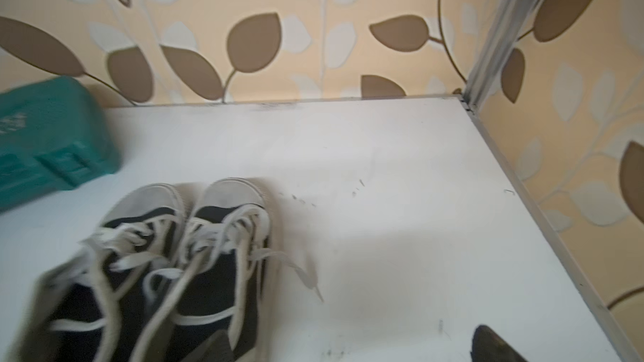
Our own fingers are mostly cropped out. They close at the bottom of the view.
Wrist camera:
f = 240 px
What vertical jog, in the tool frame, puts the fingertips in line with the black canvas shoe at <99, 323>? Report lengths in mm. You'd move 70 mm down.
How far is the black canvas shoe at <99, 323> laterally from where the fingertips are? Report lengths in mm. My estimate is 193 mm to the left.
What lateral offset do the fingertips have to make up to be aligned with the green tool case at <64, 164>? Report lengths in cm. My estimate is 36.1 cm to the left.
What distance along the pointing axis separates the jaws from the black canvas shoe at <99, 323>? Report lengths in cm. 6.6 cm along the approach axis.
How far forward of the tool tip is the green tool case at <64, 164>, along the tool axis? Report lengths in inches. 9.1 in along the approach axis.
